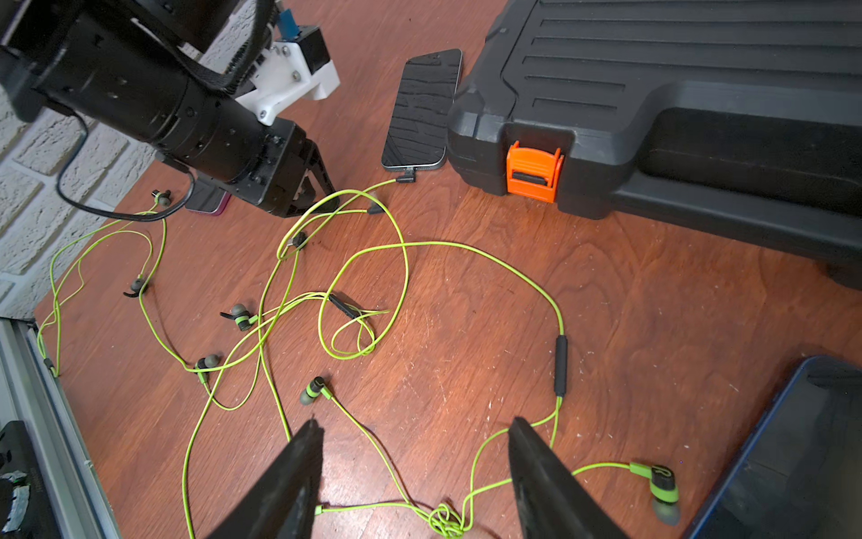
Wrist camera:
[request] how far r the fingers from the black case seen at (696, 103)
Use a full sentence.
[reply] Measured at the fingertips, my distance to the black case seen at (696, 103) is 0.208 meters.
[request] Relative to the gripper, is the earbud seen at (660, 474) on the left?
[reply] no
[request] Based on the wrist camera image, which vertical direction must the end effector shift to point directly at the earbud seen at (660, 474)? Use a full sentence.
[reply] To line up on the earbud seen at (660, 474), the camera view shows the gripper should go down.
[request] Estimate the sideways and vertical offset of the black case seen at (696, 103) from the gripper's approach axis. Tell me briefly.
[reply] Move 0.148 meters to the right and 0.087 meters up.
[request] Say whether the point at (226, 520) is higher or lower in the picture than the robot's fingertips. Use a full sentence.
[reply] The point at (226, 520) is lower in the picture.
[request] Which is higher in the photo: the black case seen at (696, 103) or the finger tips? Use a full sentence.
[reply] In the photo, the black case seen at (696, 103) appears higher than the finger tips.
